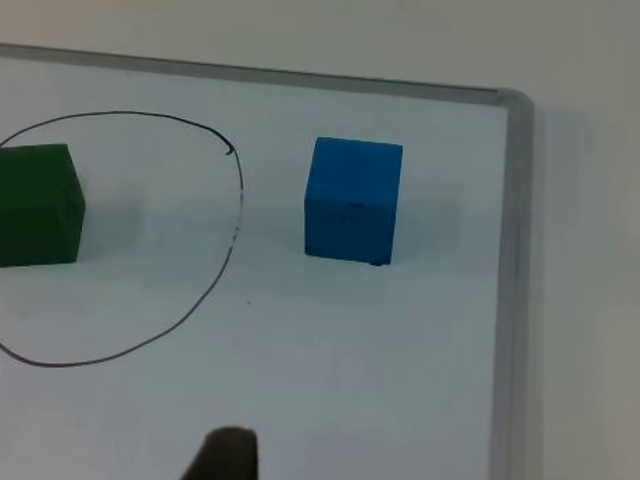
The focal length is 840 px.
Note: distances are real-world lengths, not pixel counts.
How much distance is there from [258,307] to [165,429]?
0.09 meters

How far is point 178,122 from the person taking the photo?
0.56 meters

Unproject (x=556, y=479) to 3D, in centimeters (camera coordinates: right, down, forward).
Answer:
(10.8, 11.0, 39.1)

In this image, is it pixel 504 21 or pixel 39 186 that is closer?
pixel 39 186

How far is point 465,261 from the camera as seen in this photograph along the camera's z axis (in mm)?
477

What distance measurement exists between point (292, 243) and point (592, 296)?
0.17 m

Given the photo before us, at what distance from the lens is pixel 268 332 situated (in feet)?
1.46

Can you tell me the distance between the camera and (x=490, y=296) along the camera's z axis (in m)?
0.46

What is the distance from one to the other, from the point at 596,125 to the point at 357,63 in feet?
0.55

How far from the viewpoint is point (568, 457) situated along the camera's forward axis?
398 mm

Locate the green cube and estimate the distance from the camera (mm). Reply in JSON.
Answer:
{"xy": [25, 203], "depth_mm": 444}

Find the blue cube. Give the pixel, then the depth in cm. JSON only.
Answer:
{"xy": [351, 197], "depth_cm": 44.1}

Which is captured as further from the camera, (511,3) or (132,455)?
(511,3)

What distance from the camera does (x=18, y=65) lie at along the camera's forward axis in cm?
61.1

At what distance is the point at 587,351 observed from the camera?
43.8 cm

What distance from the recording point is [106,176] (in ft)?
1.74

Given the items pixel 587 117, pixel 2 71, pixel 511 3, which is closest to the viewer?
pixel 587 117

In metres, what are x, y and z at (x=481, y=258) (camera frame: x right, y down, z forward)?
(0.090, 0.011, 0.477)
